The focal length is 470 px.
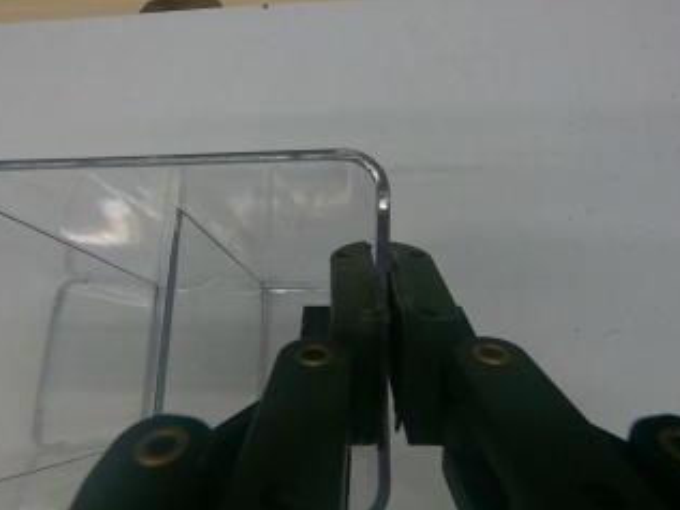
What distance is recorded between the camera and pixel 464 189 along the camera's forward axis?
184mm

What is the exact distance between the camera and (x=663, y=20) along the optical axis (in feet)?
0.65

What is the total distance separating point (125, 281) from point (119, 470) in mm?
143

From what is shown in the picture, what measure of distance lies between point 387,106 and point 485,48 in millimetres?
51

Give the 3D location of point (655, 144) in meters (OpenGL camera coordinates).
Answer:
(0.124, 0.044, -0.184)

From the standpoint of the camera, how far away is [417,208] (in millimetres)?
183

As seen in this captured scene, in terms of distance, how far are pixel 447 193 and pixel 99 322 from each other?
0.470 ft

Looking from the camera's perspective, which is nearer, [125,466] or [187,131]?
[125,466]

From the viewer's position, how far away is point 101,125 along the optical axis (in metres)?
0.21

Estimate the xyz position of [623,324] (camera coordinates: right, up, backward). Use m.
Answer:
(0.100, -0.025, -0.165)

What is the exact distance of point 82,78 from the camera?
214 millimetres

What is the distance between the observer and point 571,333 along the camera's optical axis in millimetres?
166

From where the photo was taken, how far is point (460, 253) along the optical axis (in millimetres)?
177

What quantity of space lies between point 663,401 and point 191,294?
6.73 inches

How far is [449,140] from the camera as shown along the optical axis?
190mm

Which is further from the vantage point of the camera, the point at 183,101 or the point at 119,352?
the point at 183,101
